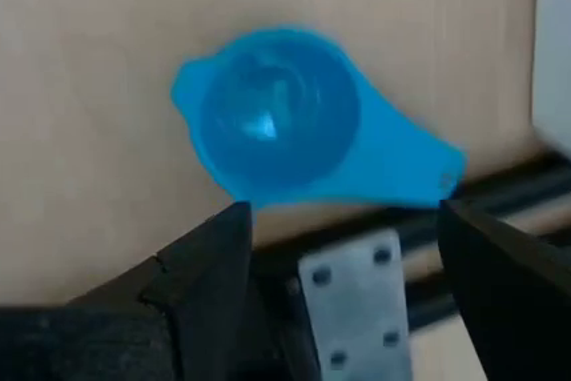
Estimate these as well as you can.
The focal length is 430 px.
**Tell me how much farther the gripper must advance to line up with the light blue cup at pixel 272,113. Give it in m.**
Approx. 0.084 m.

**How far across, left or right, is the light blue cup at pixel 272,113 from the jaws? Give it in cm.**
Left: 2.4 cm.

